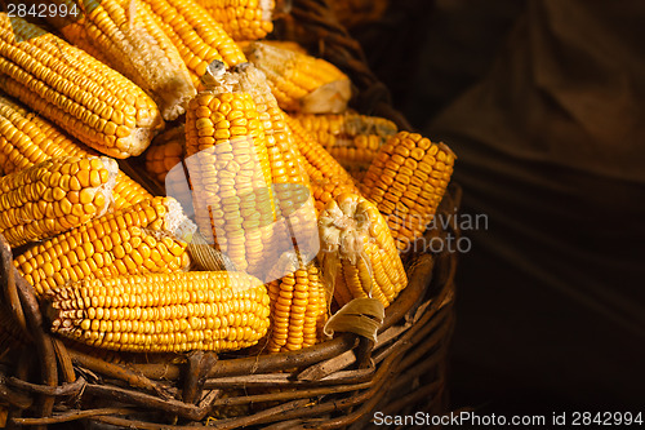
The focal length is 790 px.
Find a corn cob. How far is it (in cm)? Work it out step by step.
Location: (163, 313)
Opposite edges: (52, 313), (268, 310)
Size in the image = sqrt((268 - 52)^2 + (313 - 310)^2) = 216 px
Real size ≈ 17.0 cm
Depth = focal length * real size / size in the image = 790 * 17.0 / 216 = 62.2 cm
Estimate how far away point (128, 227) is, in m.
0.639
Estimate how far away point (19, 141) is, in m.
0.685
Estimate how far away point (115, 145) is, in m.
0.678
